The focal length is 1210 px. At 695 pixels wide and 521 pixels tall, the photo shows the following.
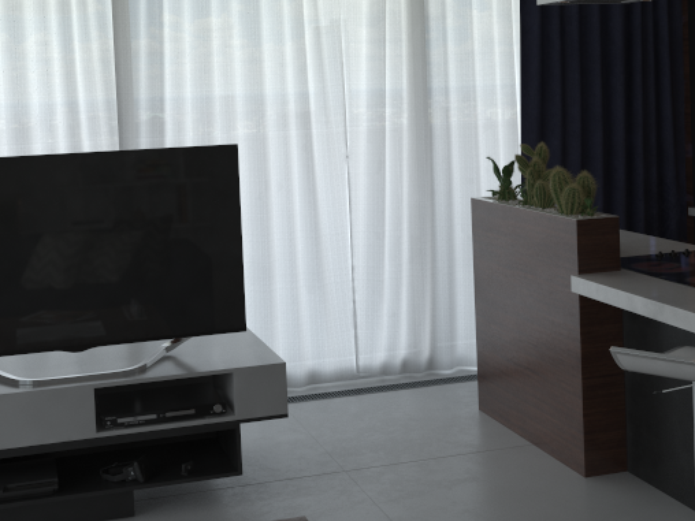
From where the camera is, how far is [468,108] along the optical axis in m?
6.08

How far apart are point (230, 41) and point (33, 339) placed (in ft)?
6.52

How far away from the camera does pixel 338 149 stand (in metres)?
5.96

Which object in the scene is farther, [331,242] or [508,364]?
[331,242]

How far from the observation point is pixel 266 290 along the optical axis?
5.92m

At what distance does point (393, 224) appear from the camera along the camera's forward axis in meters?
6.10

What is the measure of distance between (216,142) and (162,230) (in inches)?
57.0

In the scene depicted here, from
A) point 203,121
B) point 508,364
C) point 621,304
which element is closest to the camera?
point 621,304

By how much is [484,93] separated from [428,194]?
0.61 meters

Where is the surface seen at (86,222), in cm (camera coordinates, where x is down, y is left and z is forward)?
(-14, 93, 436)

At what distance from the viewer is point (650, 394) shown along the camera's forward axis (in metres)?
4.38

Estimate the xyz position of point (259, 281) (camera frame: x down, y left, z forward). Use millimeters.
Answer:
(96, 427, 5922)

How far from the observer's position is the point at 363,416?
5.53 metres

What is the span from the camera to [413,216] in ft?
20.1

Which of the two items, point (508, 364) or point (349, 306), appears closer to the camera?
point (508, 364)

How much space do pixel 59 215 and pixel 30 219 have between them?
0.10 metres

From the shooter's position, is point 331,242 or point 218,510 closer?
point 218,510

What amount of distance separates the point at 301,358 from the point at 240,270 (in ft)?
5.15

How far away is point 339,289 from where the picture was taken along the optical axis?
19.9 feet

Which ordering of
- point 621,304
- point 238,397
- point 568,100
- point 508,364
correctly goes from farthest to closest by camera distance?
point 568,100
point 508,364
point 238,397
point 621,304

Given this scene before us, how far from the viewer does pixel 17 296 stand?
14.2 ft

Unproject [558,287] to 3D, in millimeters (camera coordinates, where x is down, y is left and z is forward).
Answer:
(103, -807, 4620)

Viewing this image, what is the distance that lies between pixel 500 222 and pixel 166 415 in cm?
165
